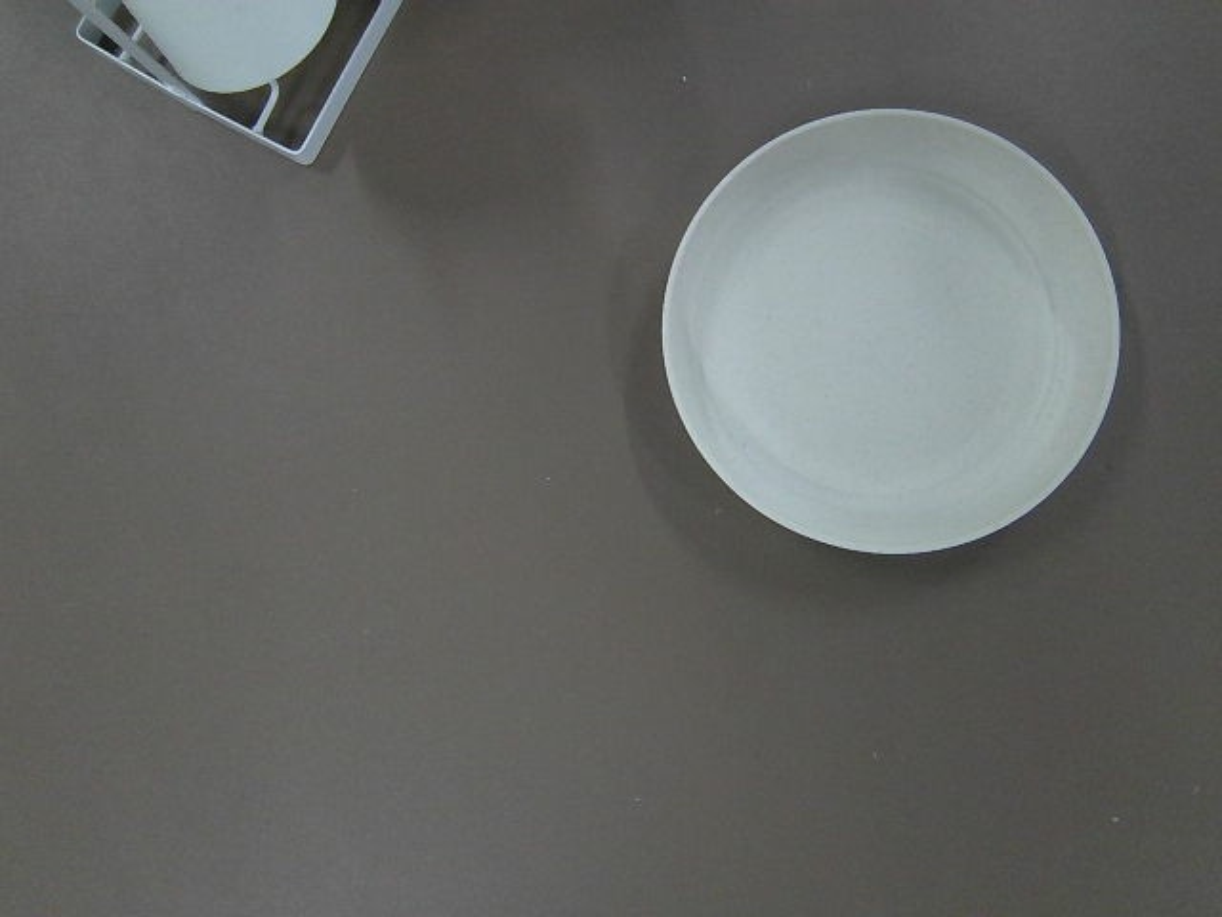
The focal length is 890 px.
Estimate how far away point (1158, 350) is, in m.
0.41
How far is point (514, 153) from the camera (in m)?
0.43
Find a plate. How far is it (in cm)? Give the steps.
Location: (890, 327)
Opposite edges: (661, 331), (1119, 331)
Apparent span = 1119 − 661 = 458 px
Physical span ≈ 20.6 cm
Distance = focal length × physical span ÷ apparent span = 890 × 20.6 ÷ 458 = 40.0 cm
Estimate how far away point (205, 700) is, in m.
0.43
